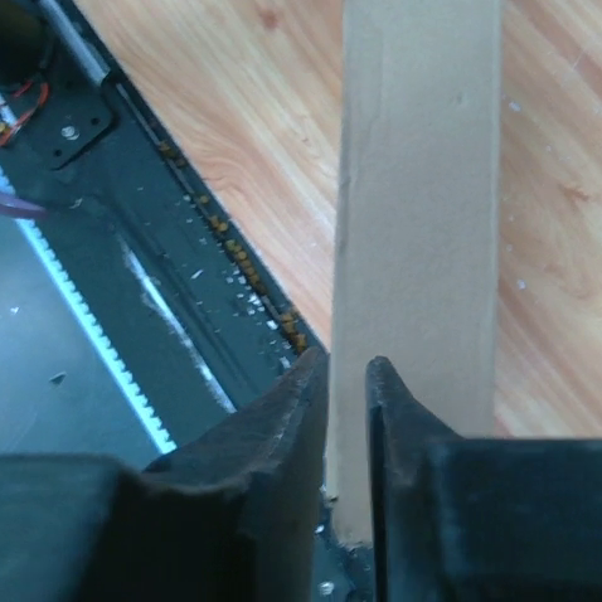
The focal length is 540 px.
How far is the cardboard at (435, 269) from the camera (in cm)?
19.1
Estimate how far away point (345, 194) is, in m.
0.19
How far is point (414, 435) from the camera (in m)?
0.09
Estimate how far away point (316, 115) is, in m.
0.40
